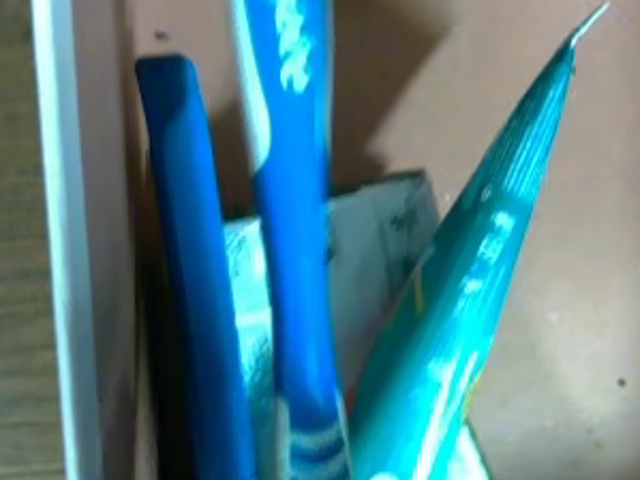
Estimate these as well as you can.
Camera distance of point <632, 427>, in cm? 17.7 cm.
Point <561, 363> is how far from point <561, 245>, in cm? 3.0 cm.
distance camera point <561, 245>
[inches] 6.8 in.
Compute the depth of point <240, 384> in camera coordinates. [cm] 12.0 cm.
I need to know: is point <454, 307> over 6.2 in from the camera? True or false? False.
